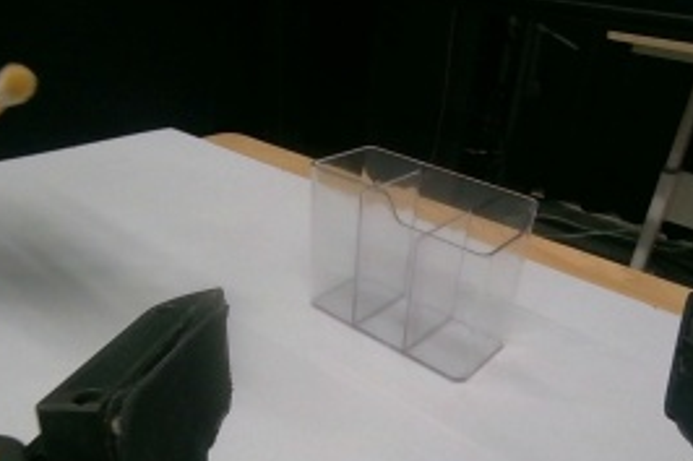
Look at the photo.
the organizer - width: 13.3 cm
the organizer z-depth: 31.4 cm
